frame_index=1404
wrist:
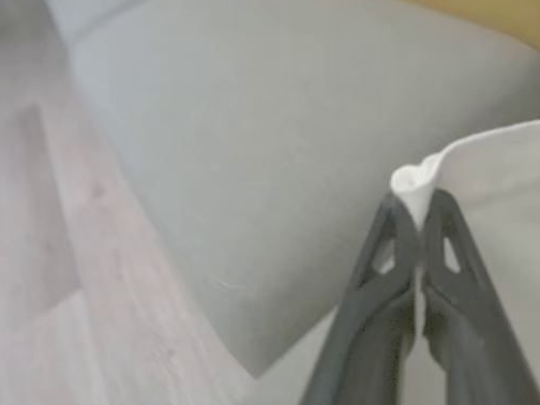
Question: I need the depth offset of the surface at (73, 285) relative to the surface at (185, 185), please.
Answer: Roughly 0.586 metres farther from the camera.

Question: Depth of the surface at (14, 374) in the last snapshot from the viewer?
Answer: Looks like 1.236 metres.

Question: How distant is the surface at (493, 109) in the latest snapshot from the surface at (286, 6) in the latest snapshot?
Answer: They're about 0.549 metres apart.

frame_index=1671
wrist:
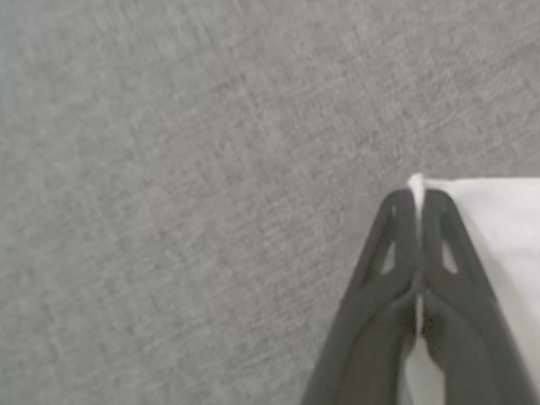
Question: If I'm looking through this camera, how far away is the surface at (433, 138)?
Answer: That's 0.099 metres.

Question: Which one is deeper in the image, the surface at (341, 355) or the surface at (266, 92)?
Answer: The surface at (266, 92) is further away.

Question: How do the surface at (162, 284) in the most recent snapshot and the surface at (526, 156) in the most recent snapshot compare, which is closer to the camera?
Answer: the surface at (526, 156) in the most recent snapshot

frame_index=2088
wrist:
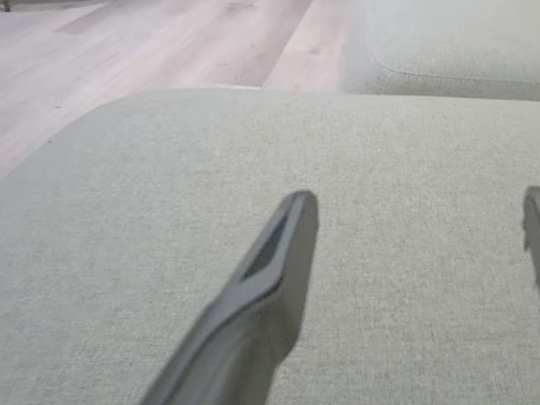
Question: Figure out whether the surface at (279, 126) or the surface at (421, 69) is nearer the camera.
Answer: Pretty sure it's the surface at (279, 126).

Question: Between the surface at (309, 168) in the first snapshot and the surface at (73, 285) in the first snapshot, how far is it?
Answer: It comes to 0.875 metres.

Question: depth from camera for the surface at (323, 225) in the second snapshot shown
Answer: It's 0.105 metres away.

